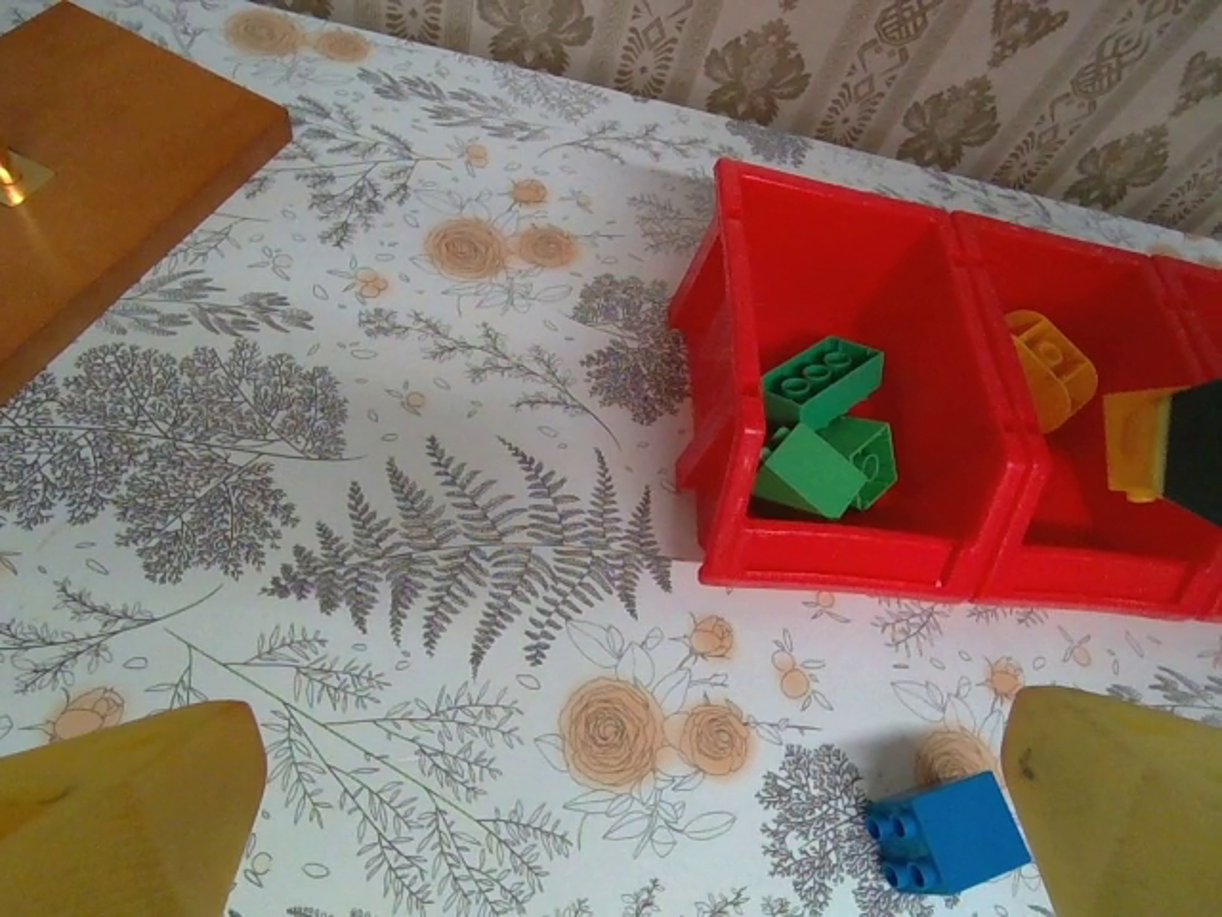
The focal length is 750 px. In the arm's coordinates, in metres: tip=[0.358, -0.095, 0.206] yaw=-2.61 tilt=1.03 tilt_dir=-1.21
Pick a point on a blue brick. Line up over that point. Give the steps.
Blue brick: pixel (946, 835)
Going straight down, the gripper lands at: (479, 848)
Gap right in the image ≈ 0.159 m
Gap up in the image ≈ 0.003 m
Image right, in the arm's axes = (cos(yaw), sin(yaw)) = (cos(-2.61), sin(-2.61)) = (-0.862, -0.507)
Image up, in the arm's axes = (-sin(yaw), cos(yaw)) = (0.507, -0.862)
Move = gap right · image right + gap up · image up = 0.159 · (-0.862, -0.507) + 0.003 · (0.507, -0.862) = (-0.136, -0.083) m
Goal = tip + move = (0.358, -0.095) + (-0.136, -0.083) = (0.222, -0.178) m
Length of the move = √((-0.136)² + (-0.083)²) = 0.159 m
Lined up before moving (within 0.02 m)? 0.159 ≥ 0.02, so no
